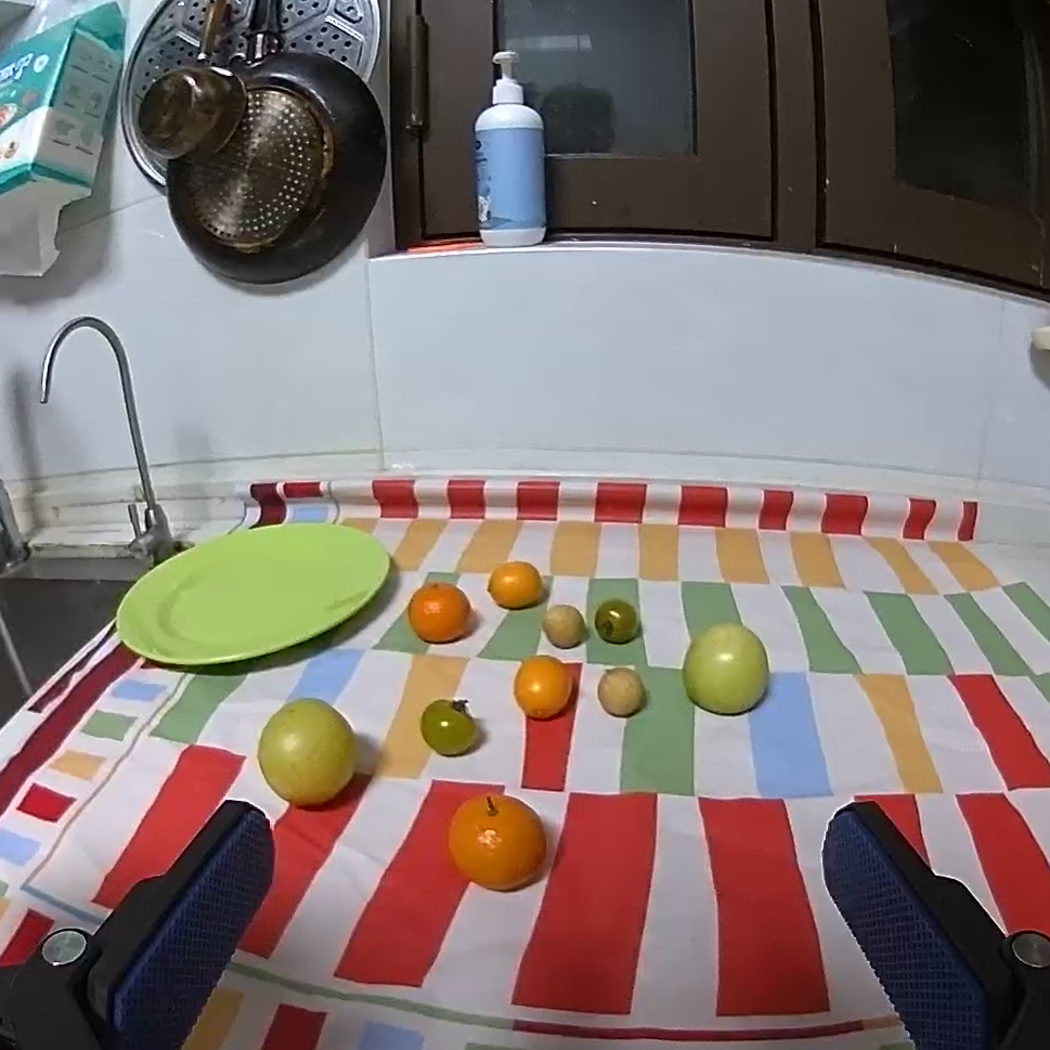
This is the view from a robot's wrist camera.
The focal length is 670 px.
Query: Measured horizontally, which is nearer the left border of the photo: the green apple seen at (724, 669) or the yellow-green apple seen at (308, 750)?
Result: the yellow-green apple
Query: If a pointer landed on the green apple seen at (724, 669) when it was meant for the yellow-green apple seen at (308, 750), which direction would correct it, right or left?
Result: left
